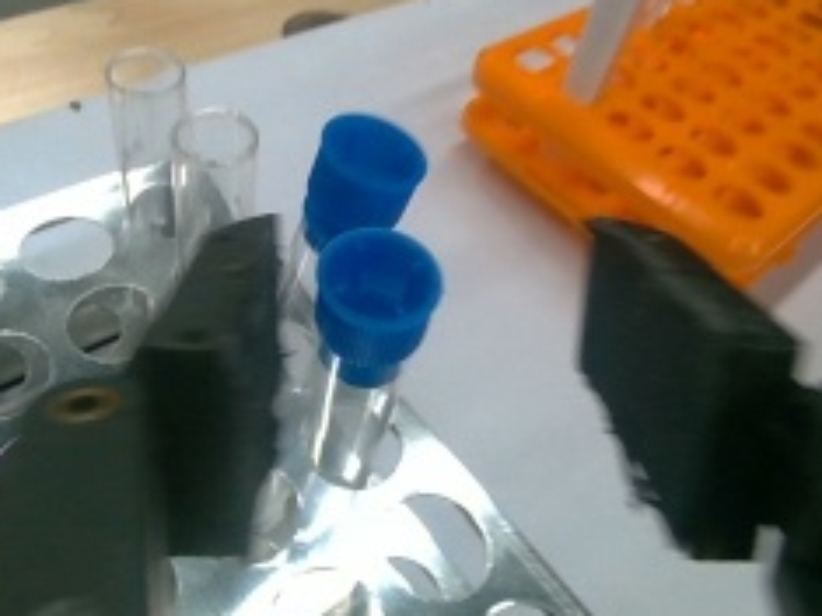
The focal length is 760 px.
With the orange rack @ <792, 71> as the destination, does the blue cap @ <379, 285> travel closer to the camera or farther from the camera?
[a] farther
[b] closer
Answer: [a] farther
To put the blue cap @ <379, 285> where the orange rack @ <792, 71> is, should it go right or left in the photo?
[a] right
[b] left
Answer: [a] right
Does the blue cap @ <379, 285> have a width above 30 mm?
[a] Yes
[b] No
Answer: [b] No
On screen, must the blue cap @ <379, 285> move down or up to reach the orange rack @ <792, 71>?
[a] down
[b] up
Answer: [b] up
